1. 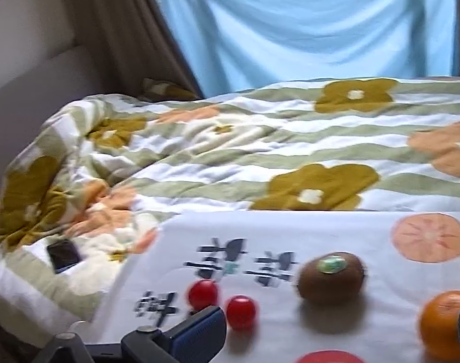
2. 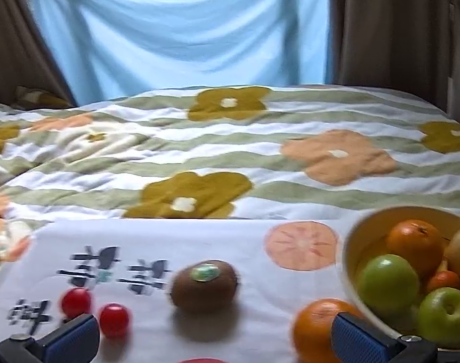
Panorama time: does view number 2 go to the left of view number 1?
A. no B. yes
A

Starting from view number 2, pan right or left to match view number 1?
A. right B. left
B

